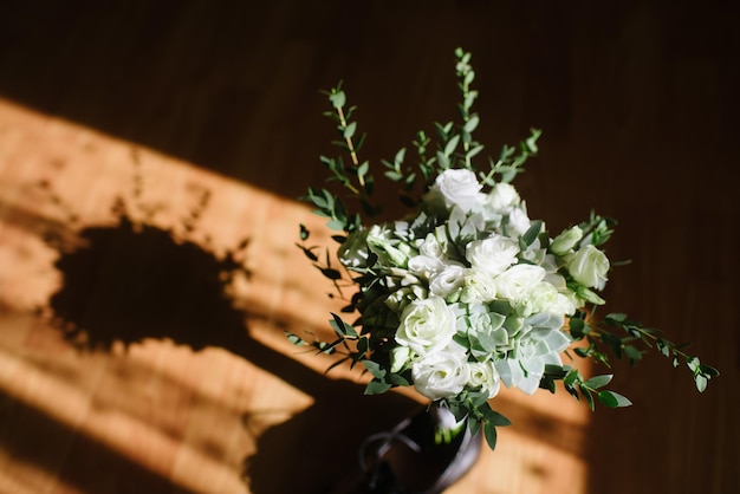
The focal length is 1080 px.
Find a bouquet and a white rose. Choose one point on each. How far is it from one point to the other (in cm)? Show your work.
Bouquet: pixel (466, 279), depth ≈ 99.1 cm
White rose: pixel (426, 325), depth ≈ 96.7 cm
Offset across the image ≈ 5.6 cm
Depth offset = 99.1 − 96.7 = 2.4 cm
Straight-line distance = √(offset across the image² + depth offset²) = √(5.6² + 2.4²) = 6.1 cm
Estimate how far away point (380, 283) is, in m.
1.06
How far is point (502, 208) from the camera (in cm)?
109.7
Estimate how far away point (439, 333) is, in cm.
96.8
